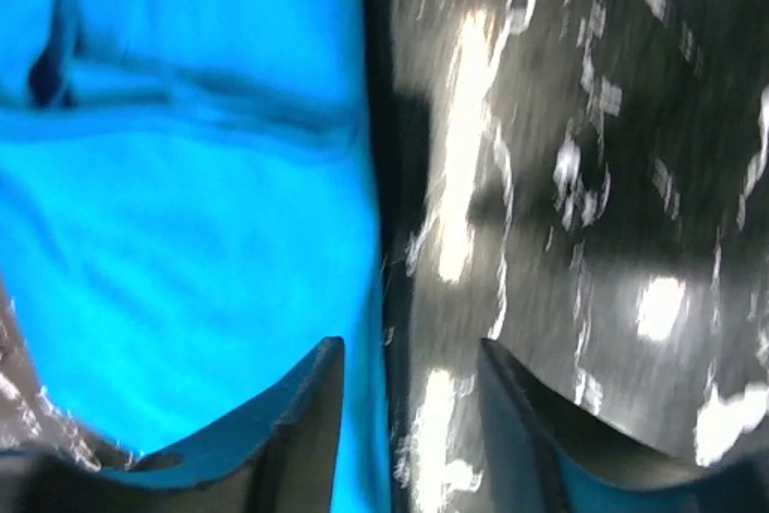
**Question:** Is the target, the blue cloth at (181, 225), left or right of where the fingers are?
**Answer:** Left

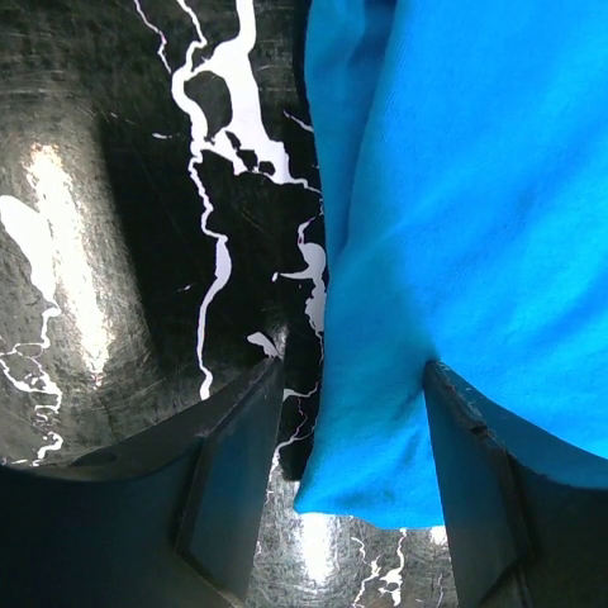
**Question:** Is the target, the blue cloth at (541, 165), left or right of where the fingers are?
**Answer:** Right

